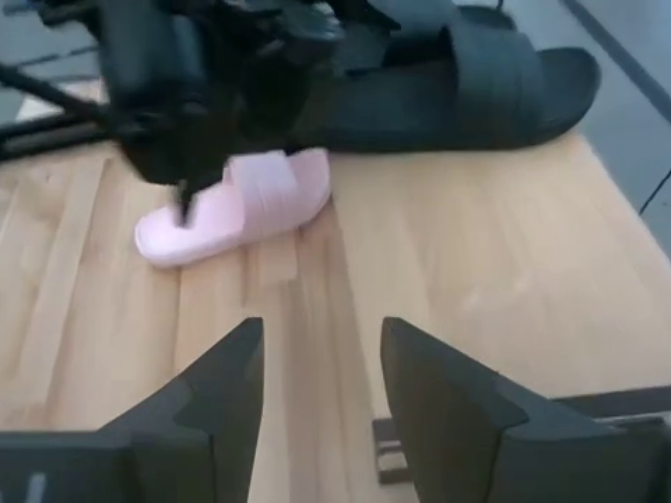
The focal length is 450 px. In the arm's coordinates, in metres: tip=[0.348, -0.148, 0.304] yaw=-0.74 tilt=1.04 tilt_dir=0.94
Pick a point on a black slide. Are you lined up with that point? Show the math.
Black slide: pixel (495, 98)
Spot straight below the gripper: below the image
Gap right in the image ~ 0.125 m
Gap up in the image ~ 0.248 m
Image right, in the arm's axes = (cos(yaw), sin(yaw)) = (cos(-0.74), sin(-0.74)) = (0.738, -0.674)
Image up, in the arm's axes = (-sin(yaw), cos(yaw)) = (0.674, 0.738)
Move = gap right * image right + gap up * image up = 0.125 * (0.738, -0.674) + 0.248 * (0.674, 0.738) = (0.259, 0.099) m
New position = tip + move = (0.348, -0.148) + (0.259, 0.099) = (0.607, -0.049) m
Distance to move = sqrt(0.259**2 + 0.099**2) = 0.277 m
Lined up (within 0.02 m)? 0.277 >= 0.02, so no
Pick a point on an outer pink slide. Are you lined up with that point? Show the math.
Outer pink slide: pixel (269, 196)
Spot straight below the gripper: below the image
Gap right in the image ~ -0.079 m
Gap up in the image ~ 0.310 m
Image right, in the arm's axes = (cos(yaw), sin(yaw)) = (cos(-0.74), sin(-0.74)) = (0.738, -0.674)
Image up, in the arm's axes = (-sin(yaw), cos(yaw)) = (0.674, 0.738)
Move = gap right * image right + gap up * image up = -0.079 * (0.738, -0.674) + 0.310 * (0.674, 0.738) = (0.151, 0.282) m
New position = tip + move = (0.348, -0.148) + (0.151, 0.282) = (0.499, 0.134) m
Distance to move = sqrt(0.151**2 + 0.282**2) = 0.320 m
Lined up (within 0.02 m)? 0.320 >= 0.02, so no
